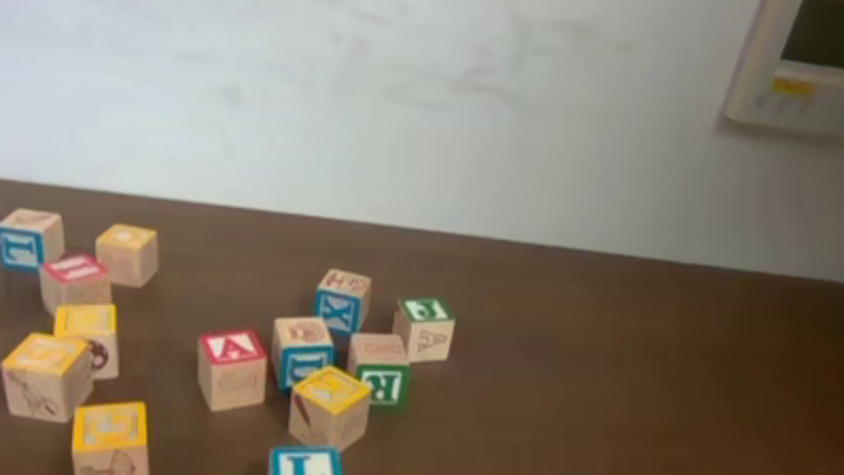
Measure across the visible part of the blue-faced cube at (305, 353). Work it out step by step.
Real size ≈ 3.4 cm
Edge pixels: (272, 355), (333, 352)
Size in the image = √((333 - 272)² + (355 - 352)²) = 61 px
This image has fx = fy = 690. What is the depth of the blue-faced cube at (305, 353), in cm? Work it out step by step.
Depth = focal length × real size / size in the image = 690 × 3.4 / 61 = 38.5 cm
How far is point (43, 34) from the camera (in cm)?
54.9
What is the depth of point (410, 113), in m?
0.600
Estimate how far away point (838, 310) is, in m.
0.633
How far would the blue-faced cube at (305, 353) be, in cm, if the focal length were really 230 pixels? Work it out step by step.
Depth = focal length × real size / size in the image = 230 × 3.4 / 61 = 12.8 cm
